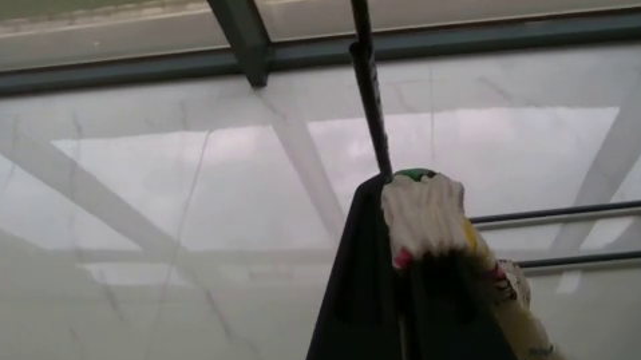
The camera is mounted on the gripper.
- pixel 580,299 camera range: 1.00 meters
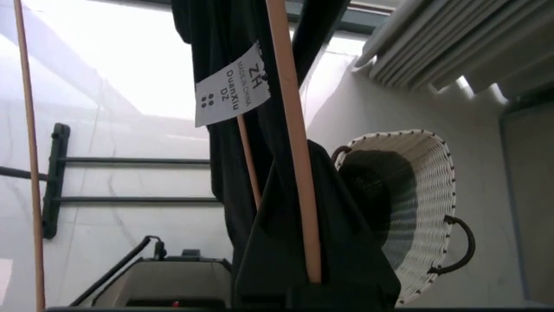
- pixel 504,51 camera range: 0.98 meters
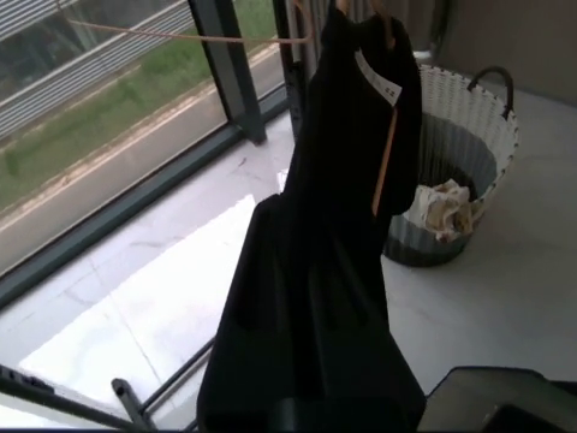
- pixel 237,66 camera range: 1.33 meters
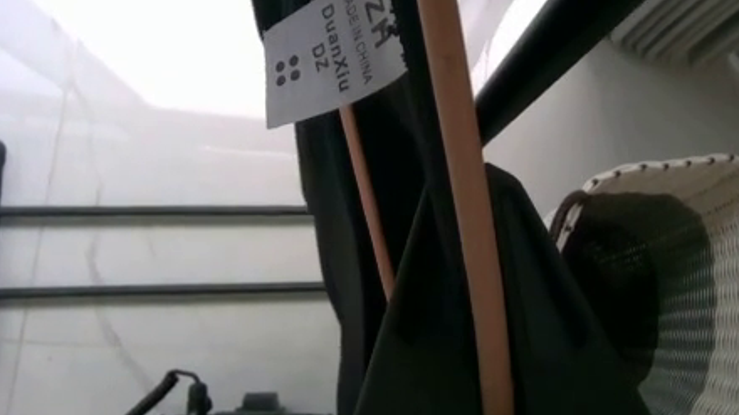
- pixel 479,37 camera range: 1.06 meters
